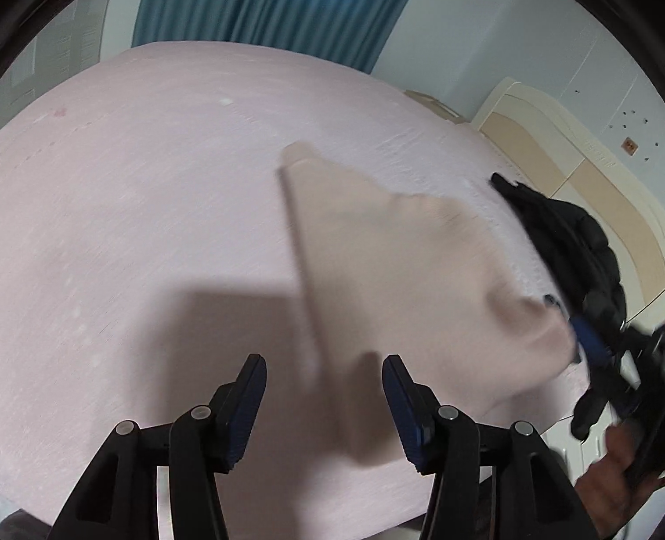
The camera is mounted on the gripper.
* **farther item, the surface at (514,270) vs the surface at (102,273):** surface at (514,270)
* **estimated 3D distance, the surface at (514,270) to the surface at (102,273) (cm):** 58
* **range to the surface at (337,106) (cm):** 59
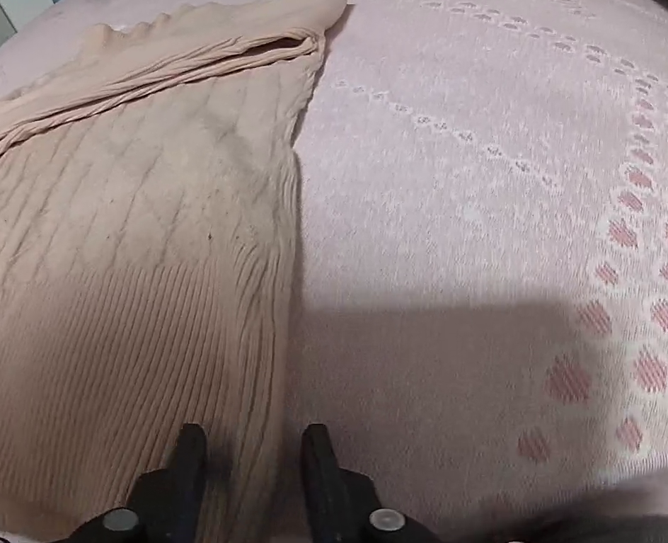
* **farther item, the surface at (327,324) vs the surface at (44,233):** surface at (44,233)
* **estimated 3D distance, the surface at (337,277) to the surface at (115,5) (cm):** 83
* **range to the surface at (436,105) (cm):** 23
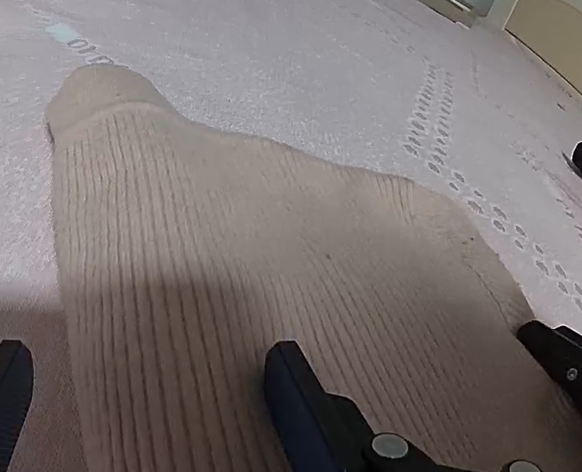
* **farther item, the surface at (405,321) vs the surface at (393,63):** surface at (393,63)
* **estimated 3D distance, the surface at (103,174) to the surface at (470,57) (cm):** 94
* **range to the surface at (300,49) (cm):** 50
